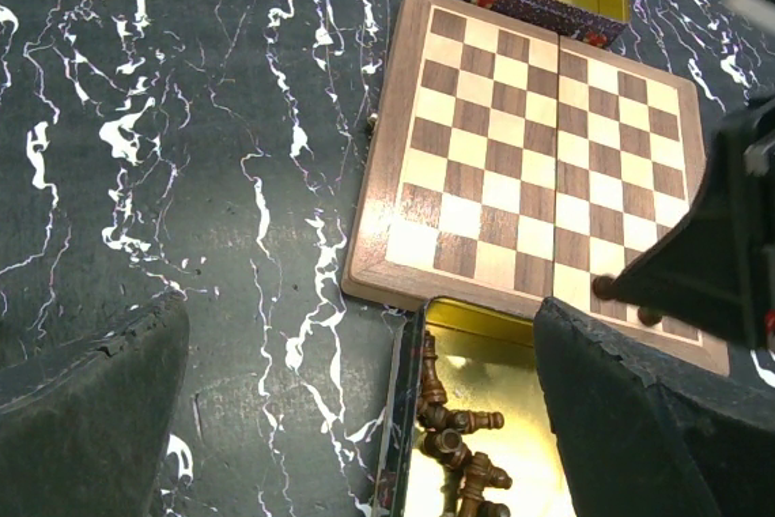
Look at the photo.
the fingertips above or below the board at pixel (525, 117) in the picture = below
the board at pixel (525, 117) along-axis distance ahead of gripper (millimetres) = 297
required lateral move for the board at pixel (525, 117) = right
